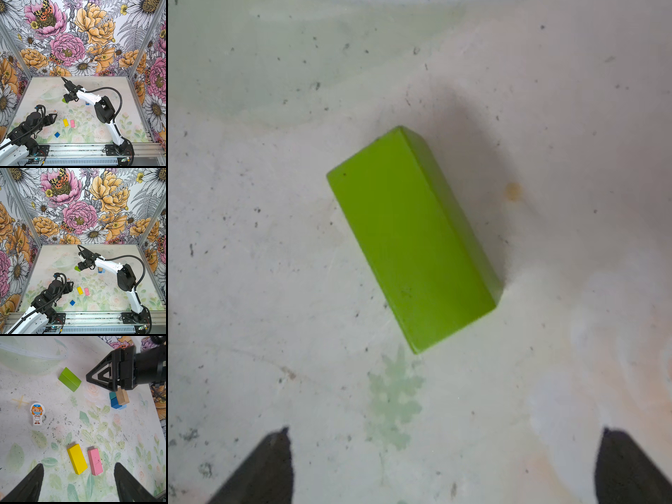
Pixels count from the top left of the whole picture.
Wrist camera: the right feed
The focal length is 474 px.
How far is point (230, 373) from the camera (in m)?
0.19
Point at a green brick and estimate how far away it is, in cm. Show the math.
Location: (413, 238)
Edge pixels: (366, 147), (463, 328)
Apparent size = √((463 − 366)² + (328 − 147)²) = 205 px
True size ≈ 6.0 cm
Depth = focal length × true size / apparent size = 474 × 6.0 / 205 = 13.9 cm
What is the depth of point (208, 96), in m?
0.19
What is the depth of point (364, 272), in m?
0.18
